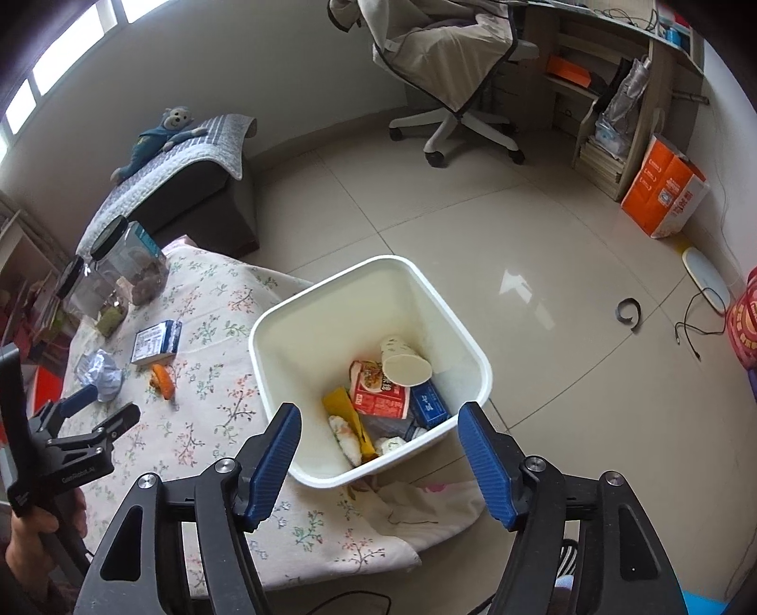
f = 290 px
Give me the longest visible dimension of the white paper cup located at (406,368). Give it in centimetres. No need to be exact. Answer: 9
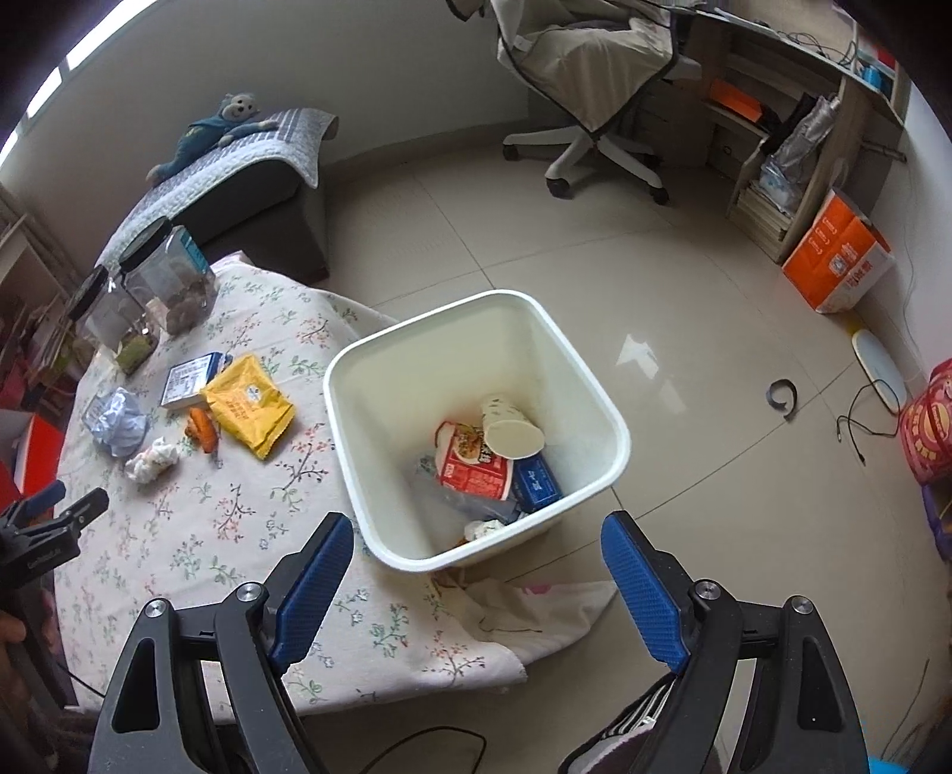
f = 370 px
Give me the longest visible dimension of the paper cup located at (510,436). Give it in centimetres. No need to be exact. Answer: 9
